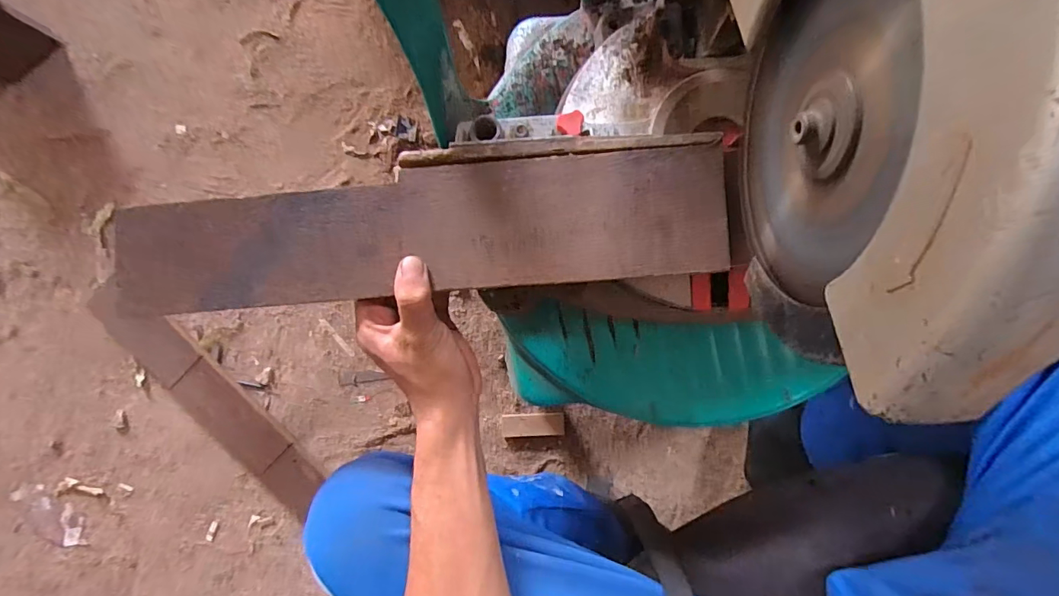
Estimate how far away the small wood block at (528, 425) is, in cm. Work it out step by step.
Edge pixels: (500, 426), (565, 423)
Physical span ≈ 11.1 cm
Span in the image = √((565 − 500)² + (426 − 423)²) = 65 px
Focal length ≈ 460 px
Depth = focal length × physical span / span in the image = 460 × 11.1 / 65 = 78.6 cm
